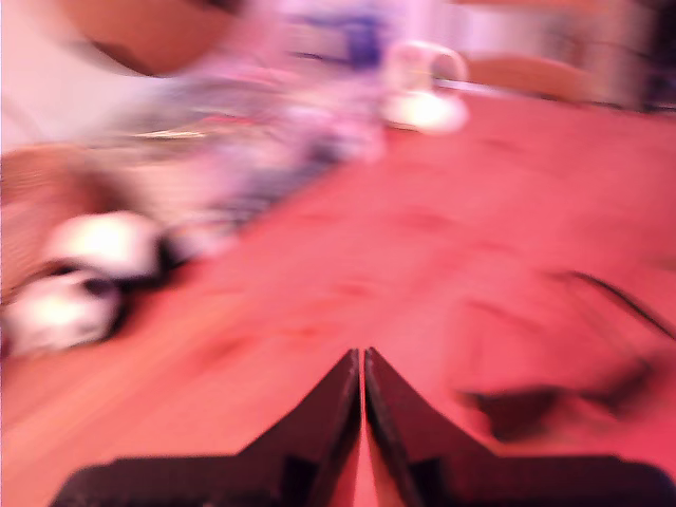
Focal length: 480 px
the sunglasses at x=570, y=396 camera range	32.6 cm
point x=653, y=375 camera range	32.9 cm
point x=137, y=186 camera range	50.5 cm
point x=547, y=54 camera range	72.5 cm
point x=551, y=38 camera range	71.2 cm
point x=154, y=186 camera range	49.9 cm
